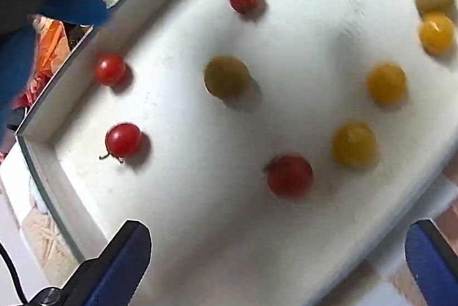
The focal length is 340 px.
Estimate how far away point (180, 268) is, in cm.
18.7
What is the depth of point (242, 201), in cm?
18.8
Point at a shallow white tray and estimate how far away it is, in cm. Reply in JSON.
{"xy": [240, 262], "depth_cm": 18.1}
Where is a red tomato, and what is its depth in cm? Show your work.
Pixel: (290, 174)
Endpoints: (267, 181), (312, 171)
Span in pixels = √((312 − 267)² + (181 − 171)²) = 46 px
True span ≈ 2.3 cm
Distance from the camera = focal length × true span / span in pixels = 340 × 2.3 / 46 = 17.0 cm
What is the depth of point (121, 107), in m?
0.22
